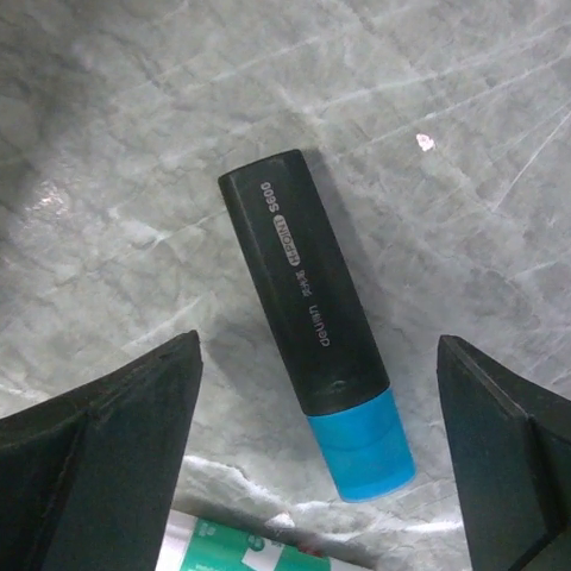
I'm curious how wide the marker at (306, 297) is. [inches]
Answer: 1.0 in
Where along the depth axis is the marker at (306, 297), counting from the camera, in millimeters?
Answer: 141 mm
